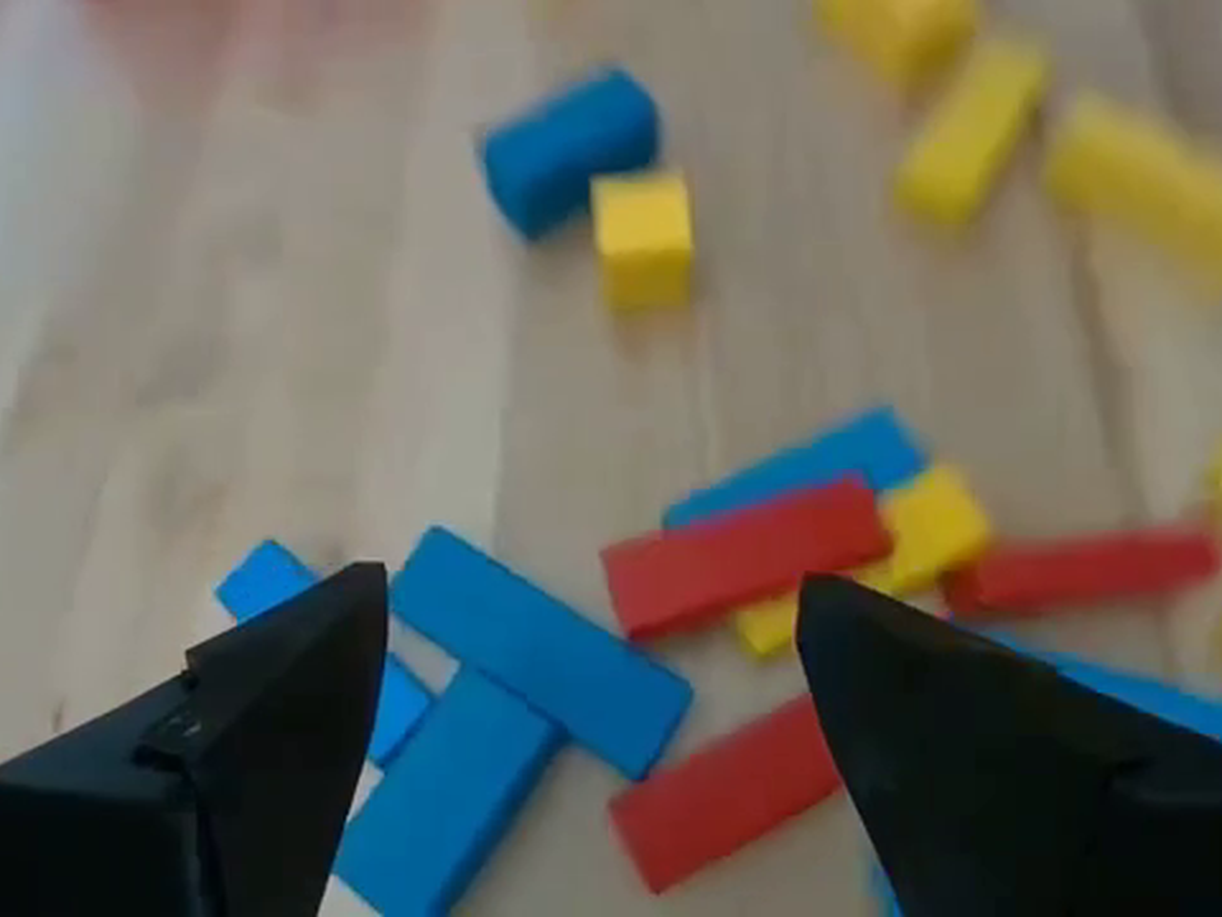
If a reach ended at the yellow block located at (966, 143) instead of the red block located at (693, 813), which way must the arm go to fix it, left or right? left
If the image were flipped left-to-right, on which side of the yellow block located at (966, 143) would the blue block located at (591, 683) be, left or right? right
